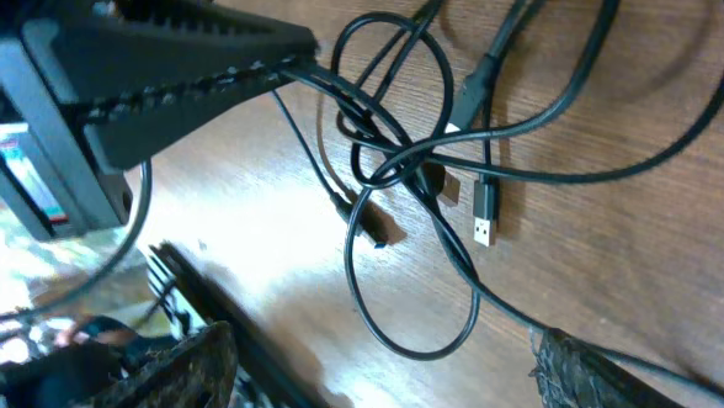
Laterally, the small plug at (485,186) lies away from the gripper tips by 4.3 cm right.
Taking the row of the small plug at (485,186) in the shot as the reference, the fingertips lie below it.
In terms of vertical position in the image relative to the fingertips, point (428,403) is further down.
